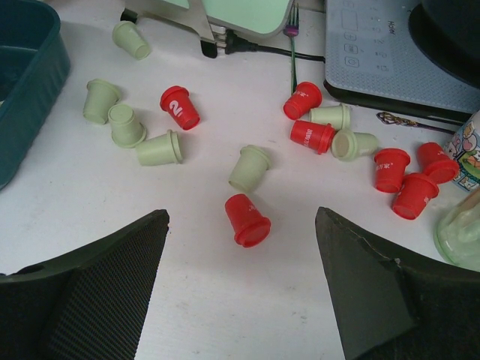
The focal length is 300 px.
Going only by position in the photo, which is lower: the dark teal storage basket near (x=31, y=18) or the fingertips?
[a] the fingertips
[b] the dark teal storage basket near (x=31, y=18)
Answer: [a] the fingertips
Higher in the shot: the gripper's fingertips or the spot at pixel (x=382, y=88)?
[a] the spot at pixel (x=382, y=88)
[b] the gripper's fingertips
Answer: [a] the spot at pixel (x=382, y=88)
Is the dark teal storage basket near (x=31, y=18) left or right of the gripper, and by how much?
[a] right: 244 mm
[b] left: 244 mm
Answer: [b] left: 244 mm
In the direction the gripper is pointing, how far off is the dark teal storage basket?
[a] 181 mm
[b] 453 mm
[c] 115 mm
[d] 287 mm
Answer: [d] 287 mm
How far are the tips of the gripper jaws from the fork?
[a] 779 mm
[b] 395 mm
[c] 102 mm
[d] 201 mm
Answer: [b] 395 mm
